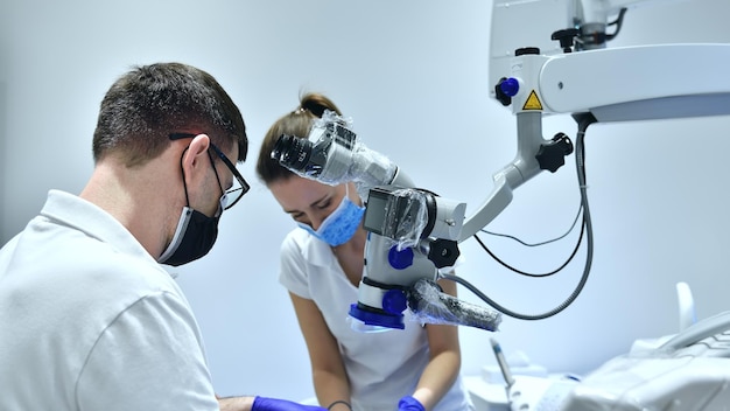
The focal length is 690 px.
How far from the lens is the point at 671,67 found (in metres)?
1.04

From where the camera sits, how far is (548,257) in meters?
2.57

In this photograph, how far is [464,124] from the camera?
8.32 feet

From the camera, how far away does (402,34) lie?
2.49 metres

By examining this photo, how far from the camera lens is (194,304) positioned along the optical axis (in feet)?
7.80

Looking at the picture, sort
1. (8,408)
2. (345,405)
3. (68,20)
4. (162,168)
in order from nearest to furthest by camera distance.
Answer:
(8,408), (162,168), (345,405), (68,20)

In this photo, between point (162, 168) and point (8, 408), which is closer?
point (8, 408)

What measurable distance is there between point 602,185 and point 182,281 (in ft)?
5.28

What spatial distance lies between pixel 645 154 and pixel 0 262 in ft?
7.80

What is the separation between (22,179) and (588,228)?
6.23ft

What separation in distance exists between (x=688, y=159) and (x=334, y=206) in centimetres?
169

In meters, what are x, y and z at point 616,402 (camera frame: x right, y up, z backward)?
(0.22, -0.17, -0.59)

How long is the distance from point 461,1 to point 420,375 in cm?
145

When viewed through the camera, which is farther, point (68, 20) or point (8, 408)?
point (68, 20)

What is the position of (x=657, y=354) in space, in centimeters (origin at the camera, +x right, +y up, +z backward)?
(32, -17, -76)

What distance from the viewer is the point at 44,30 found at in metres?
2.28

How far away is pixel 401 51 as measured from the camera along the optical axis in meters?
2.49

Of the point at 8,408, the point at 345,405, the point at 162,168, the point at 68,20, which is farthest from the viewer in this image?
the point at 68,20

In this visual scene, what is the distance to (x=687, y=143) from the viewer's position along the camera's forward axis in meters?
2.69

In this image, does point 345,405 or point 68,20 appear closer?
point 345,405

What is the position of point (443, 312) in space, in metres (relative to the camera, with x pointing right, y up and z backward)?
(0.11, -0.15, -0.94)

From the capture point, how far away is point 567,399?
24.5 inches

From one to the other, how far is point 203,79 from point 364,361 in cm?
87
